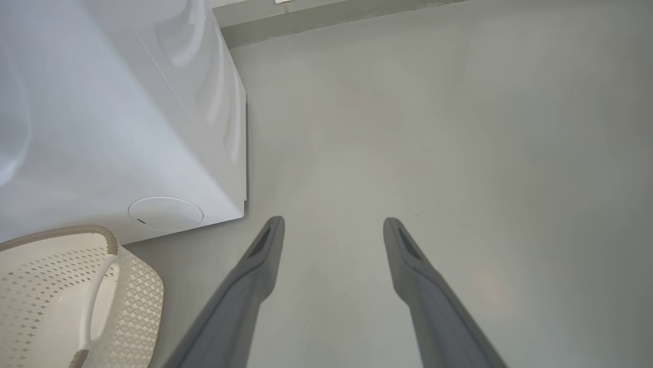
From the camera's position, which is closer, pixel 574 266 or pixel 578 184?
pixel 574 266

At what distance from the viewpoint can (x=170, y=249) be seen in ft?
1.405

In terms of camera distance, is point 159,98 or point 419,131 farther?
point 419,131

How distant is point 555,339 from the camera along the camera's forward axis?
0.277 meters

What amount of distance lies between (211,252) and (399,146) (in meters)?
0.389

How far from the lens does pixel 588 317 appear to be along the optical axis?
0.280 m

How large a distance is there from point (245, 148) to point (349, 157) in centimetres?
21.5

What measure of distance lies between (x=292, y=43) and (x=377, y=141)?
49.2 cm

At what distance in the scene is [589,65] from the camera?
1.752 ft

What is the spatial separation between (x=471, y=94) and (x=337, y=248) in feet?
1.471

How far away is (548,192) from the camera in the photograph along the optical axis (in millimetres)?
383

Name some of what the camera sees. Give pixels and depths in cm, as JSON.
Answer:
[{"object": "washing machine", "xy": [102, 127], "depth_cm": 25.0}]

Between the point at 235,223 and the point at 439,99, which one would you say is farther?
the point at 439,99

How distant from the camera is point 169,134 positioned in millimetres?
270

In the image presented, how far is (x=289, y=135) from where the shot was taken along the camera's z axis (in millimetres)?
547

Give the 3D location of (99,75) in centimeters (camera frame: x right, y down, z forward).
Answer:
(-19.6, -9.4, 21.2)

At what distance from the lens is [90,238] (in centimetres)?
33.6

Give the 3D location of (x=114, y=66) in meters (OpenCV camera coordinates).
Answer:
(-0.179, -0.100, 0.208)
